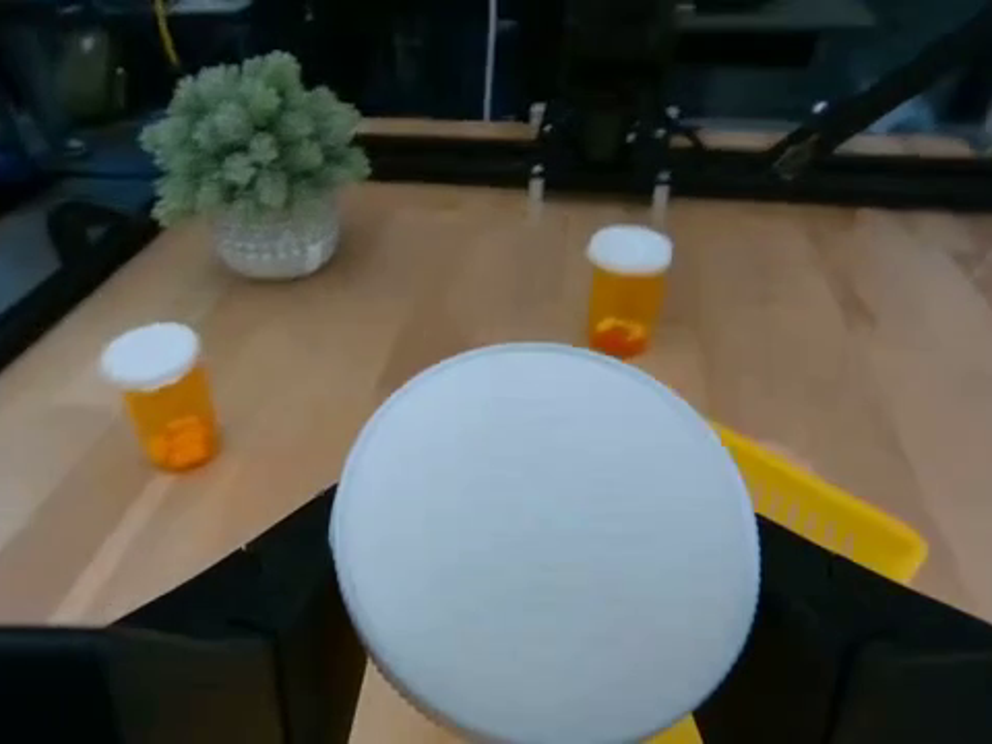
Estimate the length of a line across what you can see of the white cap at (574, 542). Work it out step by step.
Real size ≈ 4.3 cm
Opposite edges: (333, 542), (757, 542)
Size in pixels = 757 - 333 = 424 px
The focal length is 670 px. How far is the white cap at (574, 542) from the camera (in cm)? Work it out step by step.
Distance = focal length * real size / size in pixels = 670 * 4.3 / 424 = 6.8 cm
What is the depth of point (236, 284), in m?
0.483
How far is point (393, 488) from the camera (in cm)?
7.0
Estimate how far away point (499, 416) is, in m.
0.073
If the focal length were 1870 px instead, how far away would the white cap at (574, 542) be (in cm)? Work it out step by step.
Distance = focal length * real size / size in pixels = 1870 * 4.3 / 424 = 19.0 cm
